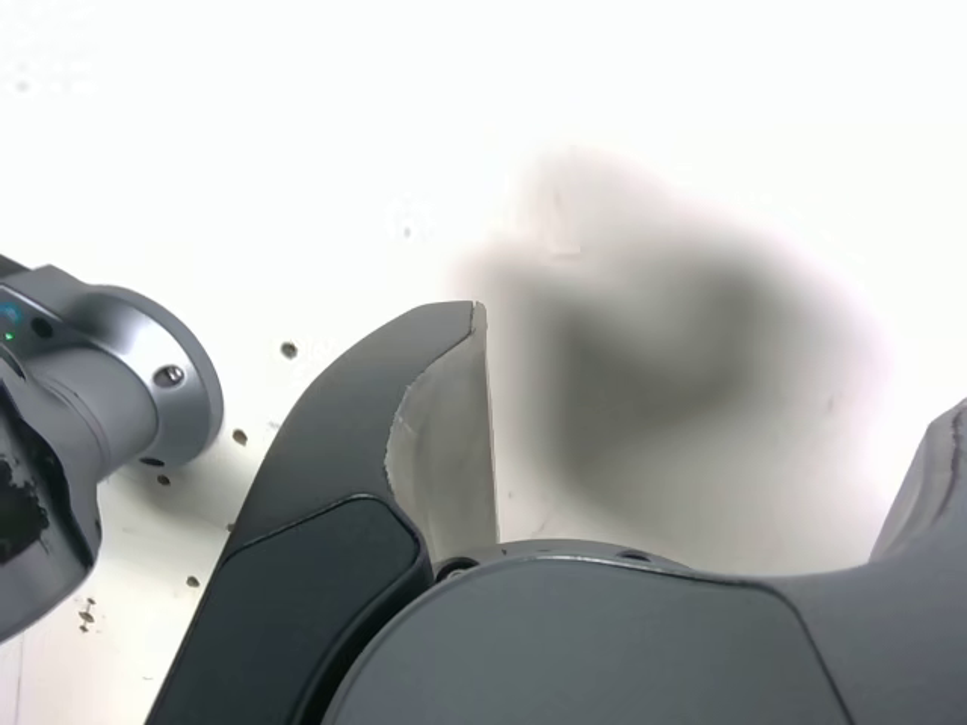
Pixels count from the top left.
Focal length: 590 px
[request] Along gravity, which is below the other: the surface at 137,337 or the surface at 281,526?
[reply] surface at 137,337
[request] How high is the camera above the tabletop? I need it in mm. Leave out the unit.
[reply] 234
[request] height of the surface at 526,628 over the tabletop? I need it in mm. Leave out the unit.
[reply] 195
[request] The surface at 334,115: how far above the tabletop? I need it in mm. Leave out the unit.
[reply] 0
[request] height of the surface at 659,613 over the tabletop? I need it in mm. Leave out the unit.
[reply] 192
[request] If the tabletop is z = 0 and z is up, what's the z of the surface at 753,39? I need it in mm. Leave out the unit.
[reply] 0
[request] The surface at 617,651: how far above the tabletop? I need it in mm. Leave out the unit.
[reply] 197
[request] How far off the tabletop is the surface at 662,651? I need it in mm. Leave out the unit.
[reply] 196
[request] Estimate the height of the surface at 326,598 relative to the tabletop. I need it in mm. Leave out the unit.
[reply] 193
